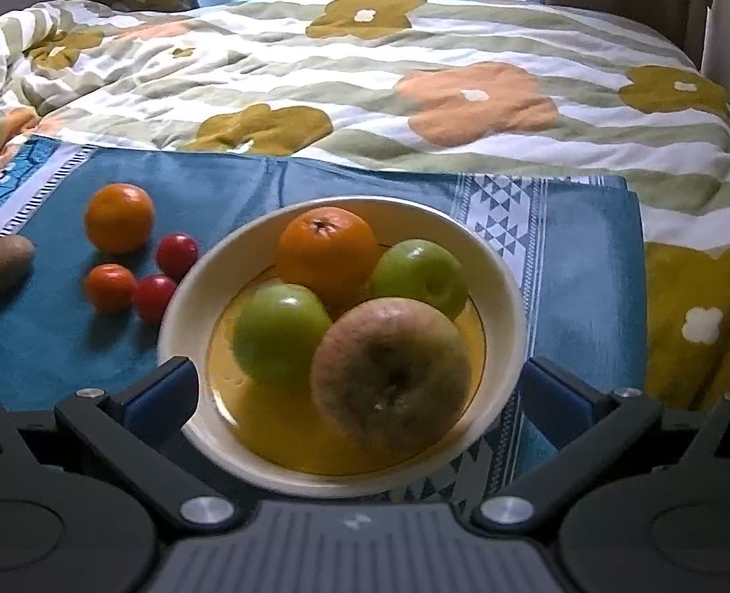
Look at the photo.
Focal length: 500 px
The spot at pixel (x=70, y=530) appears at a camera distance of 5 centimetres.
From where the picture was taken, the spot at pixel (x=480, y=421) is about 22 centimetres away.
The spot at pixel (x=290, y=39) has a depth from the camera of 108 centimetres.
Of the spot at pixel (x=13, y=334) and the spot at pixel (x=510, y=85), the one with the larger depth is the spot at pixel (x=510, y=85).
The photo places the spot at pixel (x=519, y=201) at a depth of 36 centimetres.
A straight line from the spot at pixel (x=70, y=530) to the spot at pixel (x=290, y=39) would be 122 centimetres long.
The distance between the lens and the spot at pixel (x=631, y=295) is 29 centimetres.
